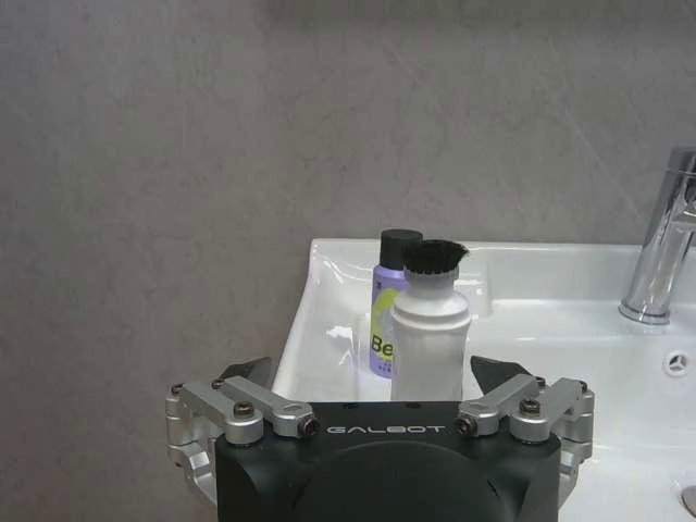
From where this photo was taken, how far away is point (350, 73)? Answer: Estimated at 483mm.
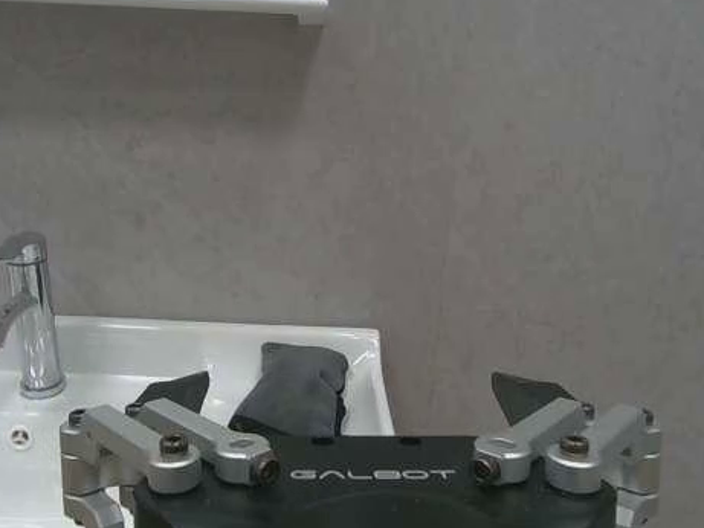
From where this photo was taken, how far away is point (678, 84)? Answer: Estimated at 712mm.
